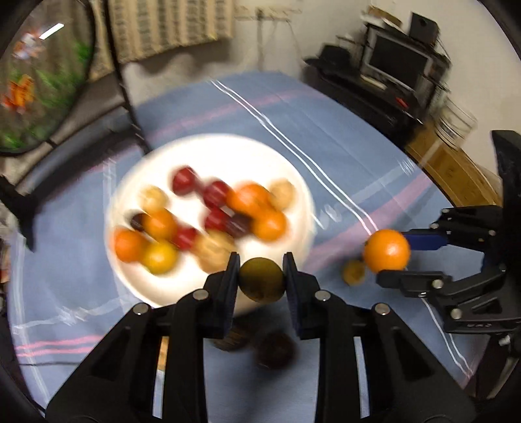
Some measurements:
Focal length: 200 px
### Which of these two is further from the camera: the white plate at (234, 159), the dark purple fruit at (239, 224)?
white plate

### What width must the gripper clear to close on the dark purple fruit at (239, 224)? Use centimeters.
2.5

